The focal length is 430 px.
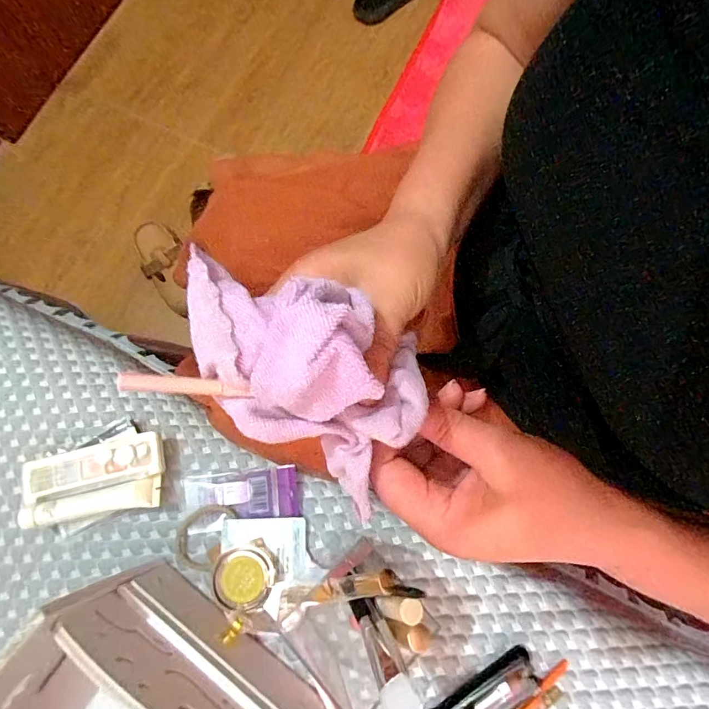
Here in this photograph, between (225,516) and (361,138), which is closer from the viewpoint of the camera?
(225,516)

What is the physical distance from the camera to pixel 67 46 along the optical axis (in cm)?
111.0

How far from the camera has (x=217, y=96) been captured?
108.3 cm

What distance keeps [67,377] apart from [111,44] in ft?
3.54

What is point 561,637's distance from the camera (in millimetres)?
348

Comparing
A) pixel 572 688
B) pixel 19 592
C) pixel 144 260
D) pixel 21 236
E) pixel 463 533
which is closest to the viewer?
pixel 463 533

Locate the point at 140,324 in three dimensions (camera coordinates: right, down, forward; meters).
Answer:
(-0.468, -0.065, 0.952)

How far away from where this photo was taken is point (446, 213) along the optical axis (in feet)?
0.83

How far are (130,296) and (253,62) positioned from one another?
66.5 centimetres

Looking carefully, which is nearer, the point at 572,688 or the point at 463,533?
the point at 463,533

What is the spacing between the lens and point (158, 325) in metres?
0.96

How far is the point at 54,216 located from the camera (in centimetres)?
102.2

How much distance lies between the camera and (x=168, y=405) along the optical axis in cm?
41.0

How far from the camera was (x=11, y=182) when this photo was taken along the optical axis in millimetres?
1030

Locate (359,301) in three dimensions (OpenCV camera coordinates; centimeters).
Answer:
(0.2, -2.4, 19.0)

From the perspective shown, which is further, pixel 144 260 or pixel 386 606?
pixel 144 260

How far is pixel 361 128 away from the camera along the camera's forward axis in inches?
42.45

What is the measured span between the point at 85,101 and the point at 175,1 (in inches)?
14.52

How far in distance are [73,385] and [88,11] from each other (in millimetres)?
1164

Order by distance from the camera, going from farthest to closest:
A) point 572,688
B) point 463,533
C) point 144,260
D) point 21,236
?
point 21,236
point 144,260
point 572,688
point 463,533

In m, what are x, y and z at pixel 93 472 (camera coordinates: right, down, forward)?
(-0.220, 0.099, 0.368)

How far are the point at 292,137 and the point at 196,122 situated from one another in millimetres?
261

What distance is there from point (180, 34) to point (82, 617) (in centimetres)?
138.9
